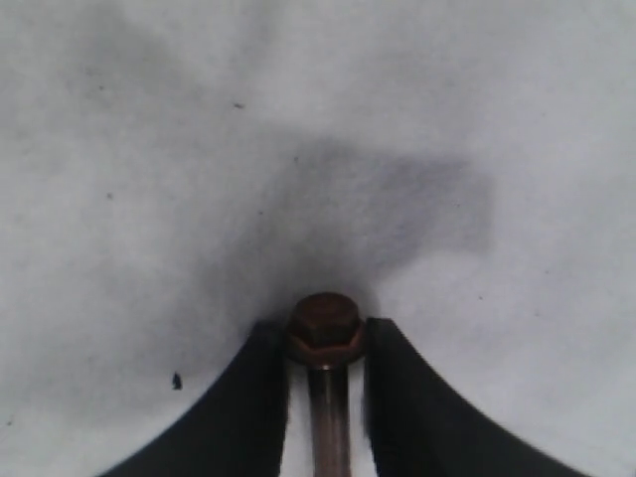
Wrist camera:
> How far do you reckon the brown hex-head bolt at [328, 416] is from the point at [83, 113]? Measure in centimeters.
8.1 centimetres
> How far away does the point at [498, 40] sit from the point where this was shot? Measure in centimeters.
10.9 centimetres
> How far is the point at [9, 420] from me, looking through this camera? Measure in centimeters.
10.6 centimetres
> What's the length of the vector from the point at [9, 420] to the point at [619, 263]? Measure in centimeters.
15.6 centimetres
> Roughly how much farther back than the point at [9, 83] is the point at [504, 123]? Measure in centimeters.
2.7 centimetres
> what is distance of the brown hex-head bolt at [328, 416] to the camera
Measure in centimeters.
11.1 centimetres
